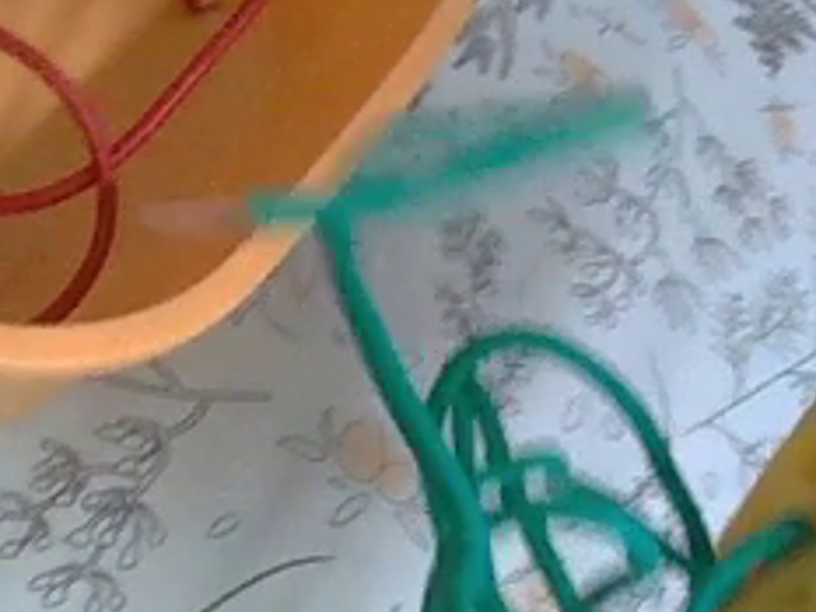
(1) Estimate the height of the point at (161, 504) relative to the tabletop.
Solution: Its height is 0.0 cm.
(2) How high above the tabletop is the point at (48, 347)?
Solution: Its height is 6.6 cm.
